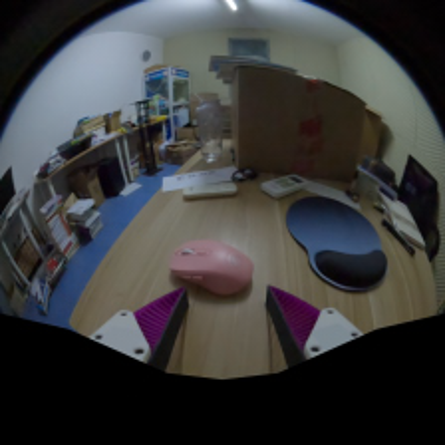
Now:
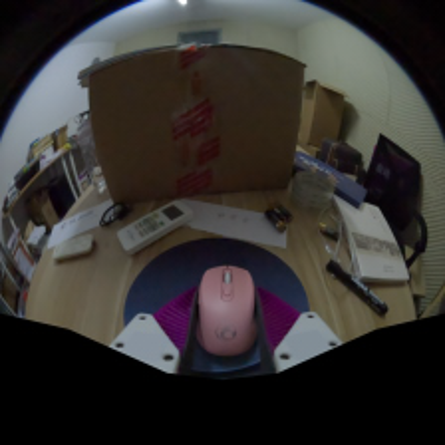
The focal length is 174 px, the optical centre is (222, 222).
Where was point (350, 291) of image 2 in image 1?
[394, 237]
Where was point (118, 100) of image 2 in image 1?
[265, 95]
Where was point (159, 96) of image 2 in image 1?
[294, 104]
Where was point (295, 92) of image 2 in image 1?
[361, 120]
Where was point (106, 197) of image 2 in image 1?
[222, 166]
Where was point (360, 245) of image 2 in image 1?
[396, 217]
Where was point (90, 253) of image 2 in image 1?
[235, 194]
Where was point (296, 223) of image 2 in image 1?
[362, 201]
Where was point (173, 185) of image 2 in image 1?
[289, 165]
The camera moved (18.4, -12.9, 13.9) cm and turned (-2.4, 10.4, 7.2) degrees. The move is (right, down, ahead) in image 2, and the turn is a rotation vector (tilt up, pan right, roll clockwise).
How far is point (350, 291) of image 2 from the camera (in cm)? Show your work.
Same point in image 1: (394, 237)
Lens distortion: too large to triangulate
Estimated depth: about 19.2 cm
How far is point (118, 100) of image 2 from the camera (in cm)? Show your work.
Same point in image 1: (265, 95)
Lens distortion: too large to triangulate
Estimated depth: about 19.7 cm
